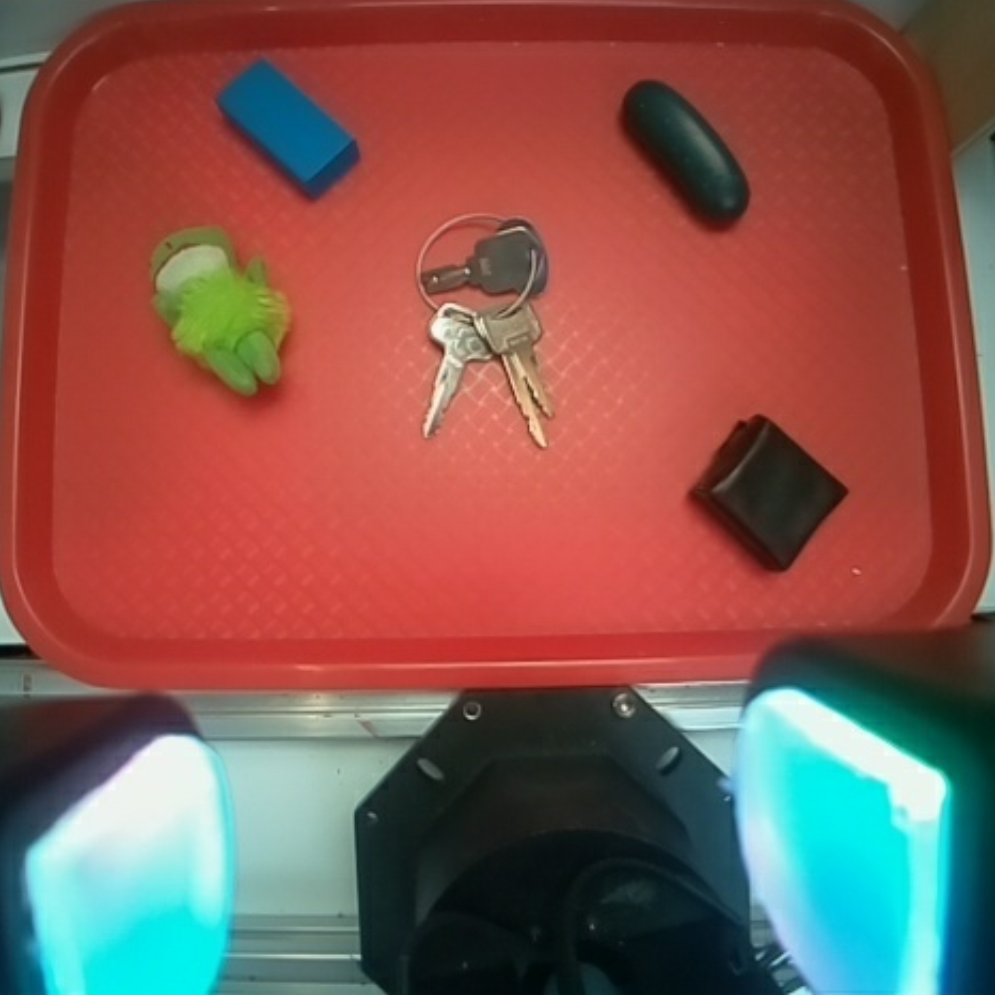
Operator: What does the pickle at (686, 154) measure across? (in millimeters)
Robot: 27mm
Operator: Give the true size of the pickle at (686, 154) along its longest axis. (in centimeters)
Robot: 7cm
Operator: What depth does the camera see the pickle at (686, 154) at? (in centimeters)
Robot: 30cm
